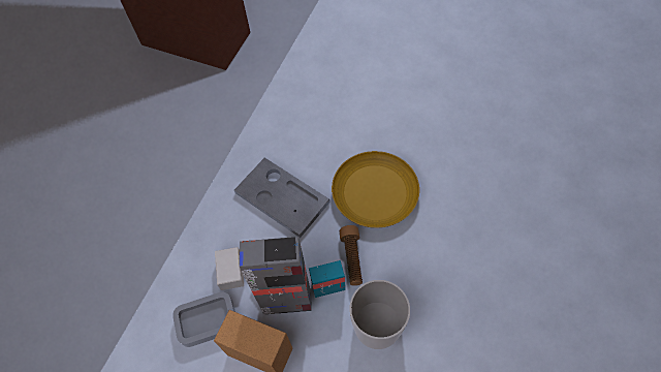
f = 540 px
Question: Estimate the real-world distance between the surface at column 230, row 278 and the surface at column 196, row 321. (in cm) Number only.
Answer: 8

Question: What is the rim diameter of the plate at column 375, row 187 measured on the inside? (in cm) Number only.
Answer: 14

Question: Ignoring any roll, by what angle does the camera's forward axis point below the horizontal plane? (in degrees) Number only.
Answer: 60

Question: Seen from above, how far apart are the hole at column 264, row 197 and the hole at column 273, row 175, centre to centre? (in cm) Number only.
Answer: 4

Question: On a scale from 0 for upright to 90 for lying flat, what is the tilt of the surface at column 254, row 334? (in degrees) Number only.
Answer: 90

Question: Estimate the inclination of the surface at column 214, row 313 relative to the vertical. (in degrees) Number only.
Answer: 90

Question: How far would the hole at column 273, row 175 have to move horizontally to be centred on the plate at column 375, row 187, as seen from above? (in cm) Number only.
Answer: 17

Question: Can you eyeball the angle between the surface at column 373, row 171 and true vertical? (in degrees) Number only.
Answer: 89

